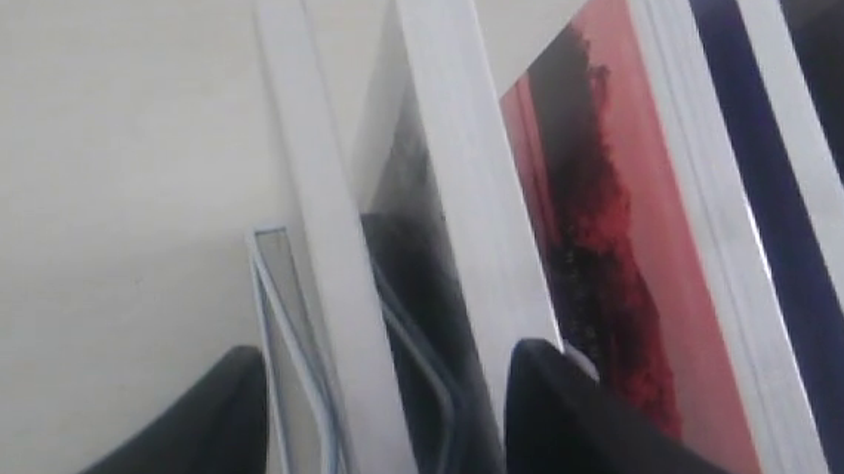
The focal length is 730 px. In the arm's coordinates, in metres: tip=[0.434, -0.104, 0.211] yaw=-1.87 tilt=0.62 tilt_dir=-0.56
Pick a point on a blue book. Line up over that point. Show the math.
Blue book: at (803, 215)
Where the gripper would land: (299, 416)
Offset right in the image: about 0.107 m
Offset up in the image: about 0.051 m
Image right, in the arm's axes = (cos(yaw), sin(yaw)) = (cos(-1.87), sin(-1.87)) = (-0.295, -0.956)
Image up, in the arm's axes = (-sin(yaw), cos(yaw)) = (0.956, -0.295)
Move = offset right * image right + offset up * image up = 0.107 * (-0.295, -0.956) + 0.051 * (0.956, -0.295) = (0.017, -0.117) m
New position = tip + move = (0.434, -0.104) + (0.017, -0.117) = (0.451, -0.221) m
Distance to move = sqrt(0.017^2 + (-0.117)^2) = 0.118 m
Lined up already (within 0.02 m)? 0.118 >= 0.02, so no
